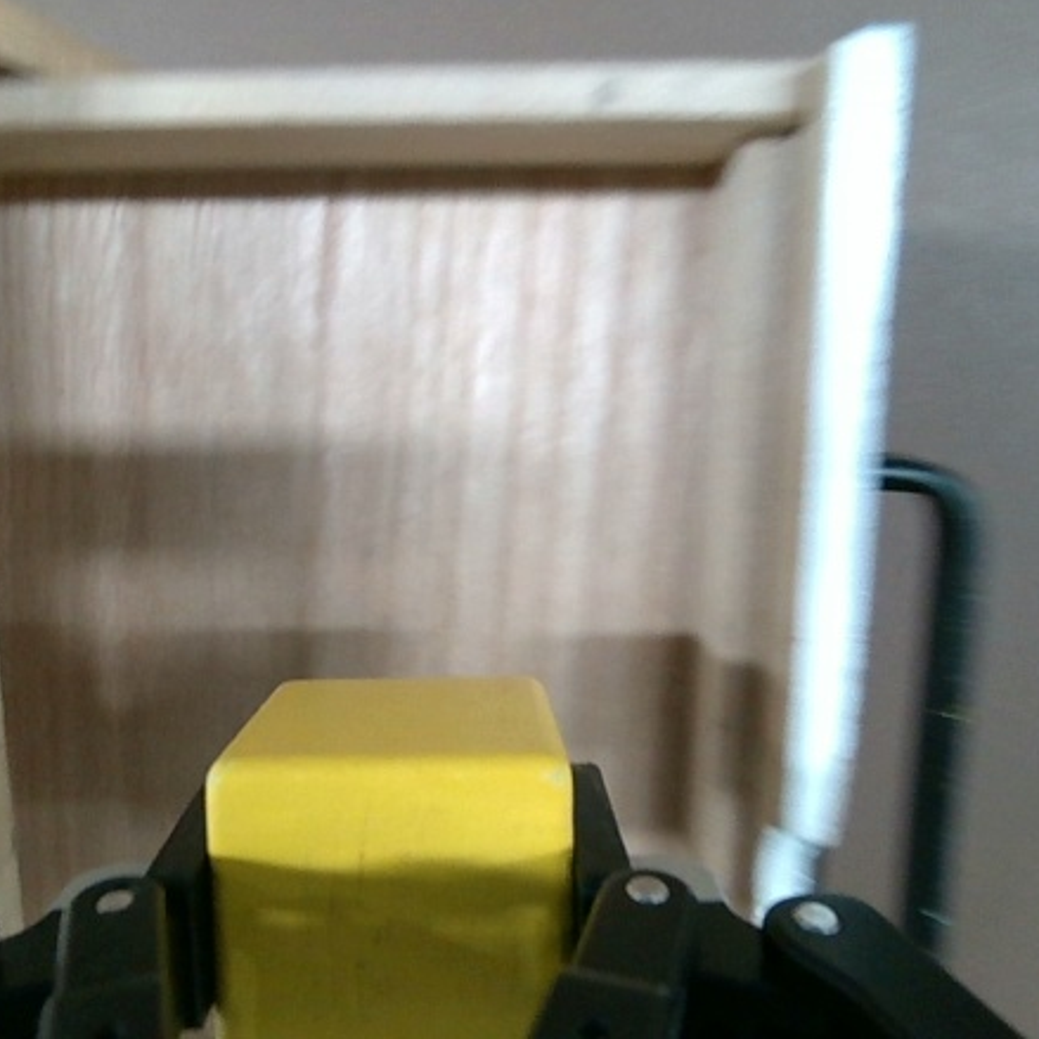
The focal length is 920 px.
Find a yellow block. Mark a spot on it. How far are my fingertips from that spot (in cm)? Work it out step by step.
Where the fingertips would meet: pixel (404, 808), depth ≈ 16.4 cm
Yellow block: pixel (389, 815), depth ≈ 12.9 cm
Ahead = object depth - fingertip depth = 12.9 - 16.4 = -3.5 cm
Right of the fingertips ≈ 0.0 cm
Down from the fingertips ≈ -1.2 cm
Total distance = sqrt(ahead^2 + right^2 + down^2) = sqrt((-3.5)^2 + 0.0^2 + (-1.2)^2) = 3.7 cm
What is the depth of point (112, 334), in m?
0.226
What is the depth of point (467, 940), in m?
0.128
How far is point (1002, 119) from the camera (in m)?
0.308
